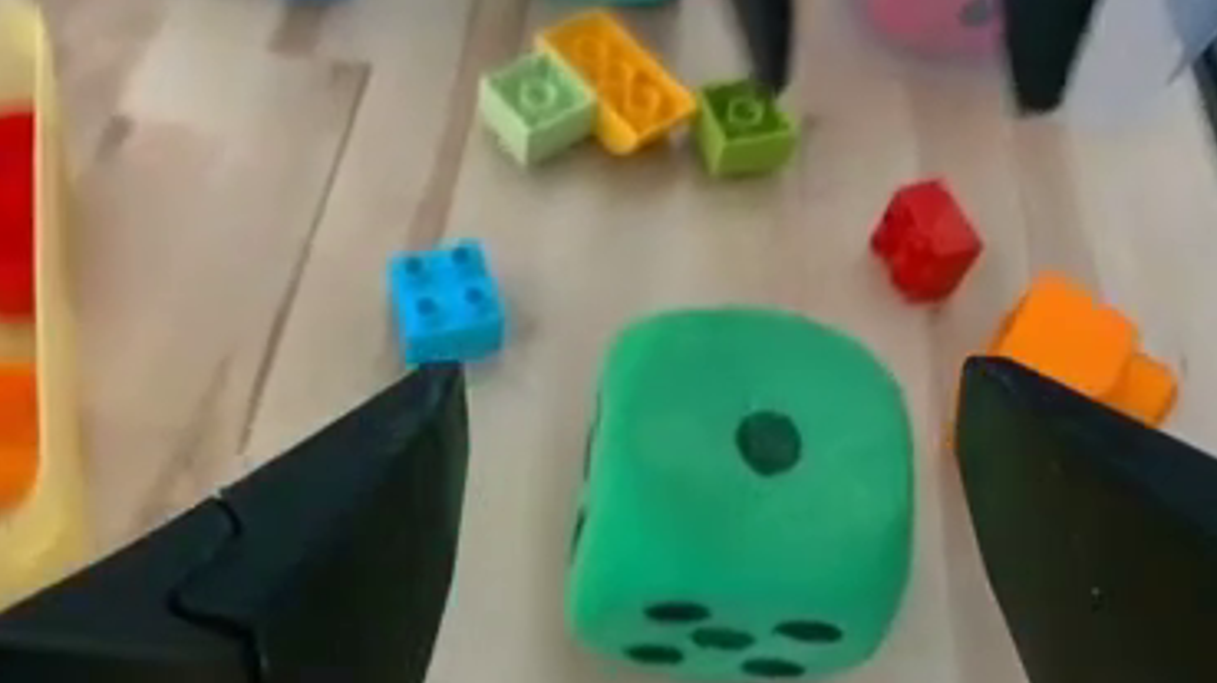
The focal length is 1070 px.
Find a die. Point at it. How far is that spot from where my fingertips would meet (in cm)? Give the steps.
Where the fingertips would meet: pixel (724, 401), depth ≈ 11.0 cm
Die: pixel (737, 579), depth ≈ 24.7 cm
Forward = object depth - fingertip depth = 24.7 - 11.0 = 13.7 cm
Right of the fingertips ≈ 1.6 cm
Down from the fingertips ≈ 6.5 cm
Distance = √(forward² + right² + down²) = √(13.7² + 1.6² + 6.5²) = 15.2 cm
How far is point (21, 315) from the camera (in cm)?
33.6
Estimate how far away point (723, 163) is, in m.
0.408
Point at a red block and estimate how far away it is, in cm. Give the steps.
Pixel: (928, 242)
Edge pixels: (895, 191), (952, 288)
Size in the image = √((952 - 895)² + (288 - 191)²) = 113 px
True size ≈ 4.1 cm
Distance = focal length × true size / size in the image = 1070 × 4.1 / 113 = 38.8 cm
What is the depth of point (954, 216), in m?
0.381
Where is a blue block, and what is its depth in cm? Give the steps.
Pixel: (443, 292)
Edge pixels: (435, 250), (460, 360)
Size in the image = √((460 - 435)² + (360 - 250)²) = 113 px
True size ≈ 3.7 cm
Distance = focal length × true size / size in the image = 1070 × 3.7 / 113 = 35.0 cm
